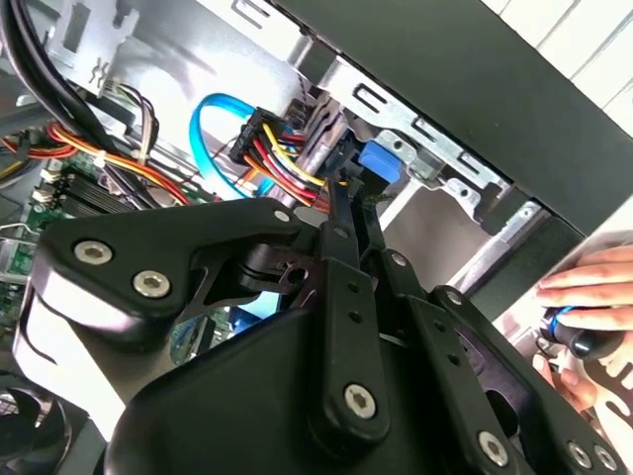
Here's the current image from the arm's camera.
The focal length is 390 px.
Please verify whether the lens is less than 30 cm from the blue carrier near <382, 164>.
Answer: yes
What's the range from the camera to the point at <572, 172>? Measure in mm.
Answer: 142 mm
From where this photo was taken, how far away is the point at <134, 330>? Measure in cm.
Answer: 6.7 cm
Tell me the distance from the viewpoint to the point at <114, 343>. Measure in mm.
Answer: 69 mm
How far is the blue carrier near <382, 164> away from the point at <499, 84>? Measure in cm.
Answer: 4.8 cm
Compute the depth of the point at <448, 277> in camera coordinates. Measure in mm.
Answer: 176 mm
